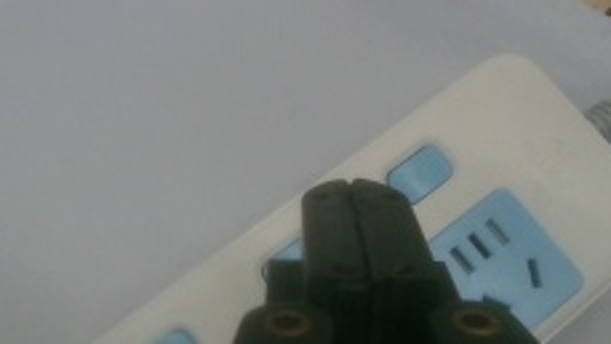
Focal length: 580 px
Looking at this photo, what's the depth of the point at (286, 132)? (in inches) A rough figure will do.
8
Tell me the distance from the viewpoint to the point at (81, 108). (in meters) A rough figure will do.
0.19
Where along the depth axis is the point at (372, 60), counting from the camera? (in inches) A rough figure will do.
8
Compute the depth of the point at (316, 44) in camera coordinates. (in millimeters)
206
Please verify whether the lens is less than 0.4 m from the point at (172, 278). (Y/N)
Y
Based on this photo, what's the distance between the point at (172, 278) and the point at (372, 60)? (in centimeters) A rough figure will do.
10
